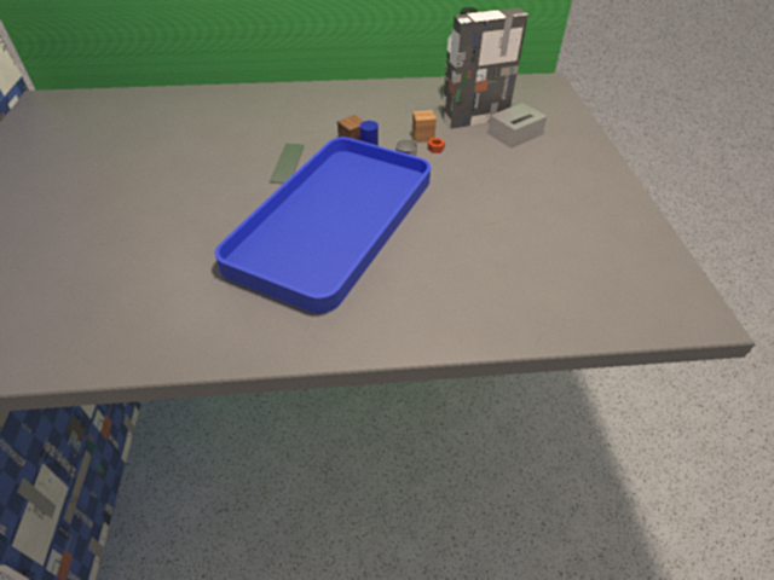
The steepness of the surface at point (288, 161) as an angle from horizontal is 0°.
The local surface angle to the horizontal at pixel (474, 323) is 0°.
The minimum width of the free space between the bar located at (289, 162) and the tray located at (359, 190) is 0.6 inches.
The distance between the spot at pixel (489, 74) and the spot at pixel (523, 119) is 3.7 inches.
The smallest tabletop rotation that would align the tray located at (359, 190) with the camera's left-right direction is 64°.
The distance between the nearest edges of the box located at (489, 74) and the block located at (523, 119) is 0.6 inches.
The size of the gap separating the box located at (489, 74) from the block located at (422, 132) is 1.5 inches.
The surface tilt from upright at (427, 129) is 0°.
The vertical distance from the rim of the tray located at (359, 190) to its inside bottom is 0.9 inches.
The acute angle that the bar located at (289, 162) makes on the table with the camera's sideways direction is 84°.
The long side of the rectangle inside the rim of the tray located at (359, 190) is 12.5 inches.
